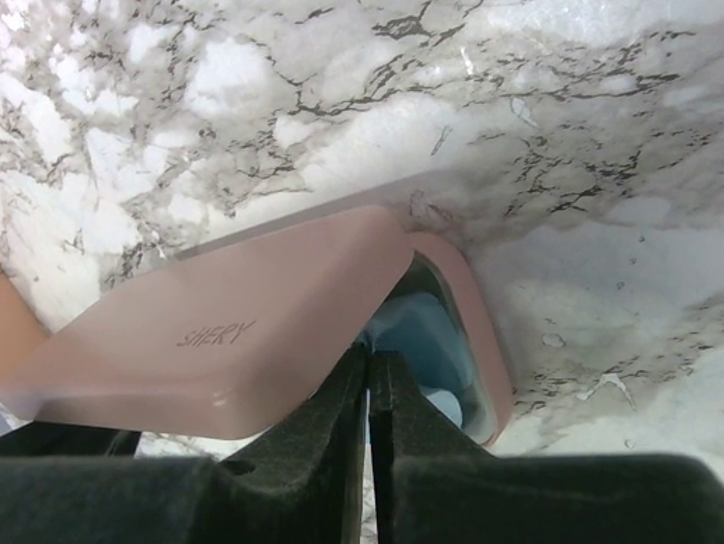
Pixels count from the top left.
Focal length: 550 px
[request] Say the depth of the surface at (560,60).
[reply] 4.7 inches
[request] Work out how far the raised lid at (212,337) is from the surface at (324,11).
[reply] 3.5 inches
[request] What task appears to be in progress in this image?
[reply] The gripper appears to be handling the contents of an open case or moving its lid.
[request] distance camera the raised lid at (212,337)
[reply] 5.5 inches
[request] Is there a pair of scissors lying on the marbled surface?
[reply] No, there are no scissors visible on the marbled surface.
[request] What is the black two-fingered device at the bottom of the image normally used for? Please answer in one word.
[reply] Gripping
